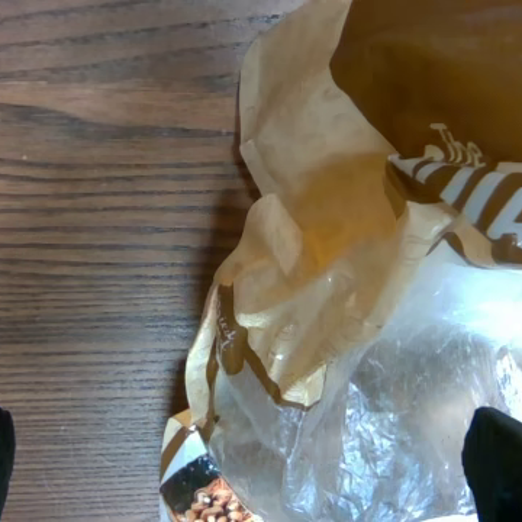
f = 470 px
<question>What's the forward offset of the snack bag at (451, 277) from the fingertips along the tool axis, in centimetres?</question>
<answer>around 2.4 cm</answer>
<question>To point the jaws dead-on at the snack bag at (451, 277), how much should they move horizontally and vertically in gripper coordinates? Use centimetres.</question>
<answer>right: 5.0 cm / up: 2.2 cm</answer>
